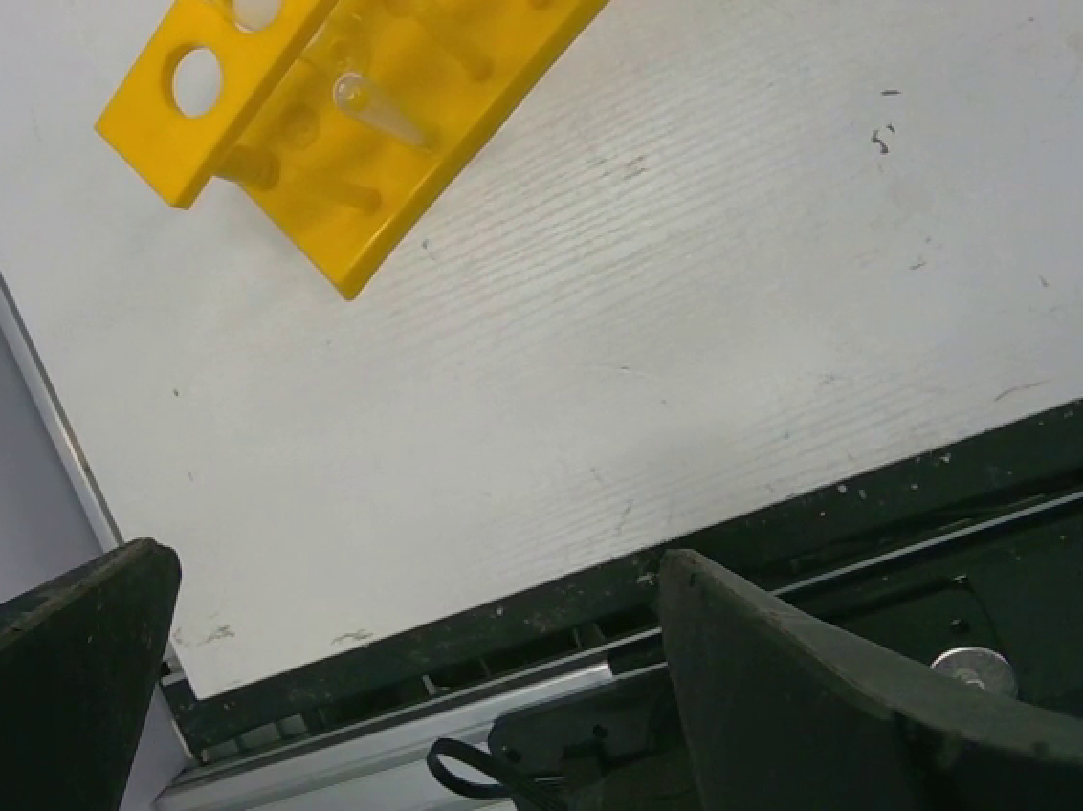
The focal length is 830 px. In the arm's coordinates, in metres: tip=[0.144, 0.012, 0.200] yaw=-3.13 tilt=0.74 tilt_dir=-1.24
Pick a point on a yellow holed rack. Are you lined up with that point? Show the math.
Yellow holed rack: at (393, 58)
Spot straight below the gripper: (567, 421)
Gap right in the picture ~ -0.069 m
Gap up in the picture ~ 0.139 m
Picture right, in the arm's axes = (cos(yaw), sin(yaw)) = (cos(-3.13), sin(-3.13)) = (-1.000, -0.012)
Picture up, in the arm's axes = (-sin(yaw), cos(yaw)) = (0.012, -1.000)
Move = gap right * picture right + gap up * picture up = -0.069 * (-1.000, -0.012) + 0.139 * (0.012, -1.000) = (0.071, -0.138) m
Goal = tip + move = (0.144, 0.012) + (0.071, -0.138) = (0.215, -0.126) m
Length of the move = sqrt(0.071**2 + (-0.138)**2) = 0.155 m
Lined up (within 0.02 m)? 0.155 >= 0.02, so no
